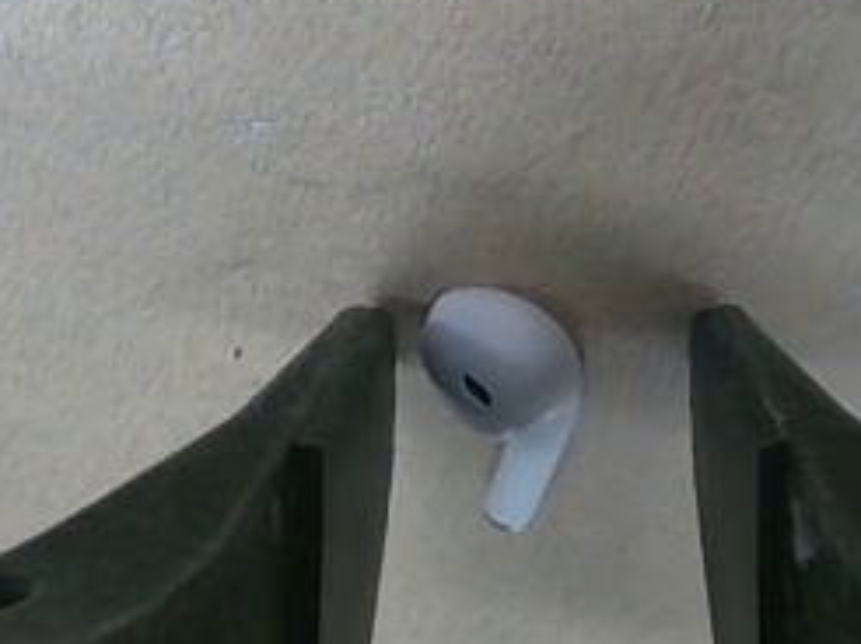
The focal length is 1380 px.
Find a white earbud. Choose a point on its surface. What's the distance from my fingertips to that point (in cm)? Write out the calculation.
Where the fingertips would meet: at (541, 336), depth ≈ 15.0 cm
White earbud: at (502, 355), depth ≈ 14.6 cm
Forward = object depth - fingertip depth = 14.6 - 15.0 = -0.4 cm
Right of the fingertips ≈ -0.4 cm
Down from the fingertips ≈ 0.2 cm
Total distance = sqrt(forward^2 + right^2 + down^2) = sqrt((-0.4)^2 + (-0.4)^2 + 0.2^2) = 0.6 cm
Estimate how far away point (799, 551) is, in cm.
8.4
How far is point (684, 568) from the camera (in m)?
0.169
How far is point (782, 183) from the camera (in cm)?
14.2
